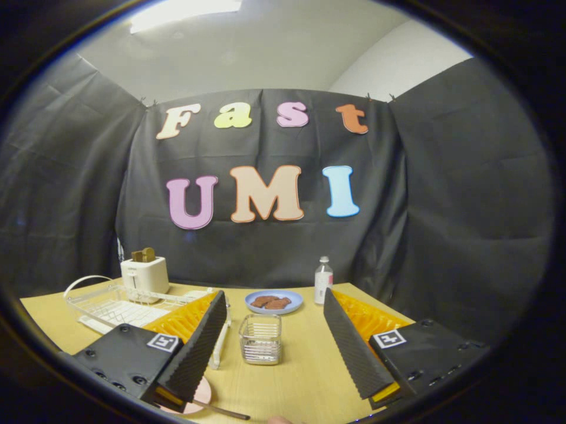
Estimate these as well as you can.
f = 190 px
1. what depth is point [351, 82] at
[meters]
1.522 m
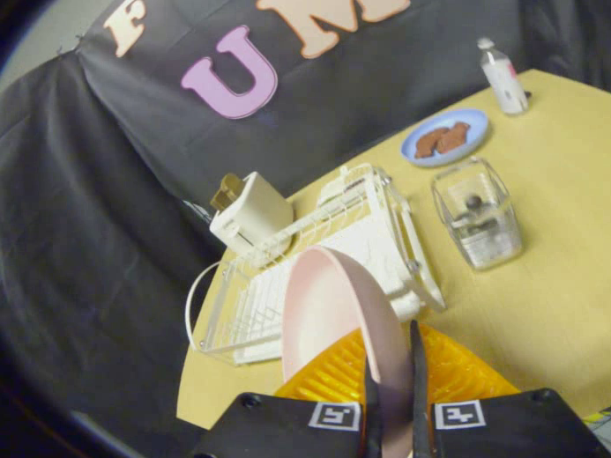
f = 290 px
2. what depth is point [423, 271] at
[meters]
0.313 m
